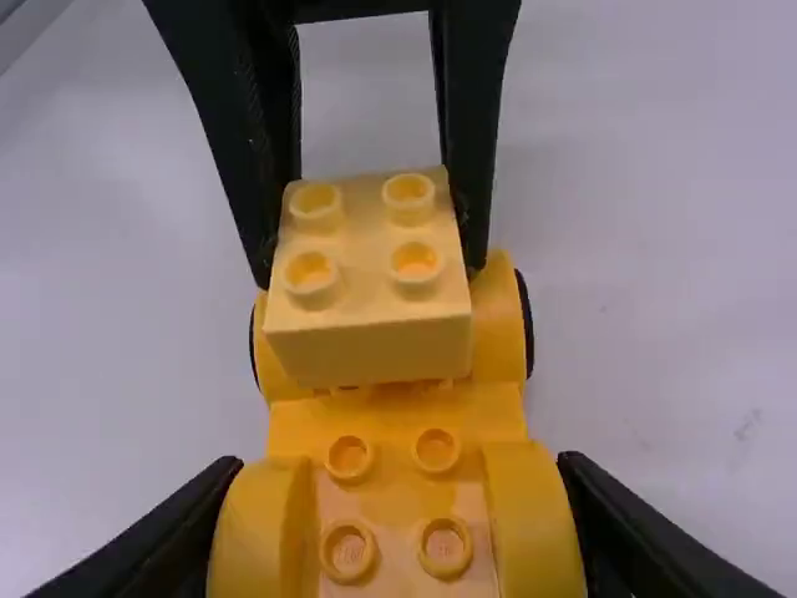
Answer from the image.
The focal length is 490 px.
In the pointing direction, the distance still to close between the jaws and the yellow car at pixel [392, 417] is 7 millimeters.
